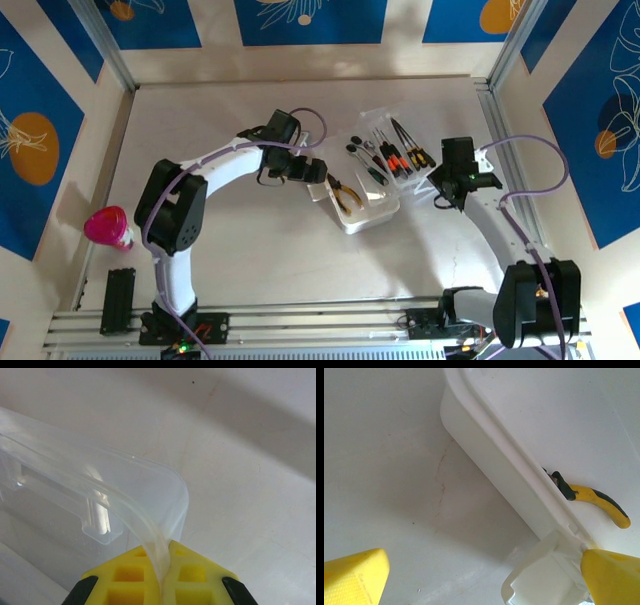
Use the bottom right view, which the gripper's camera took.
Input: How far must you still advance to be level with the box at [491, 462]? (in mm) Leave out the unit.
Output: 55
